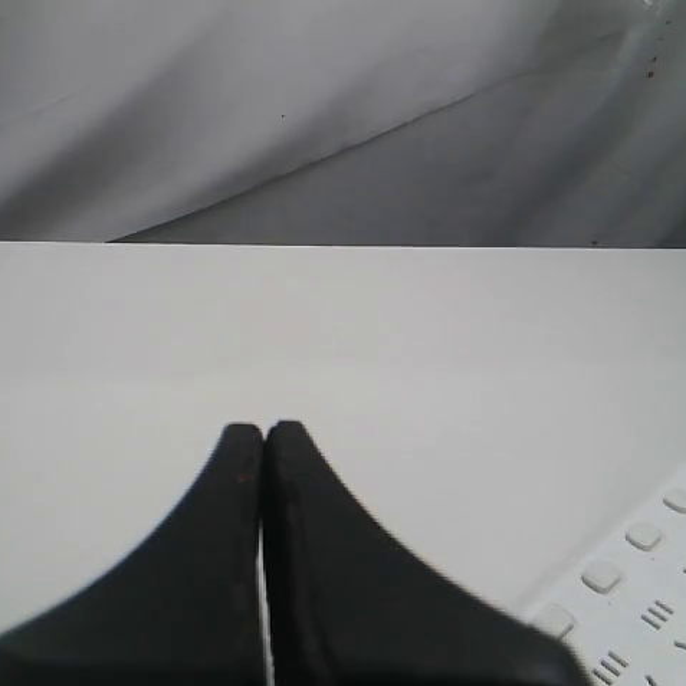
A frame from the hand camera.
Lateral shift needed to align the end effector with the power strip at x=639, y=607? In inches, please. Right 6.3 in.
